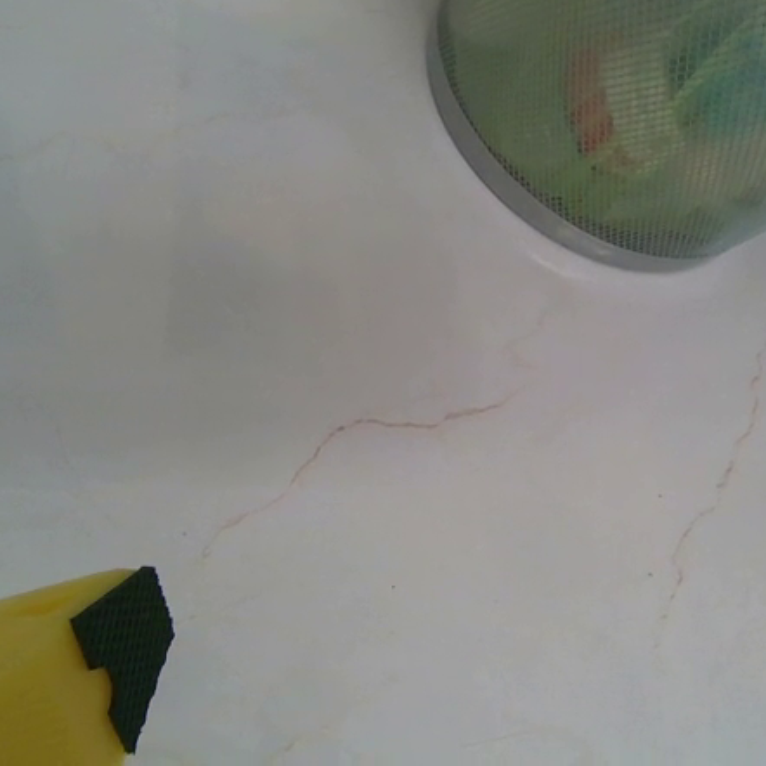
Compute the displacement from the fingertips to the grey basket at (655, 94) in the end-effector frame.
=> Right: 6.0 cm; up: 4.8 cm; forward: 19.9 cm
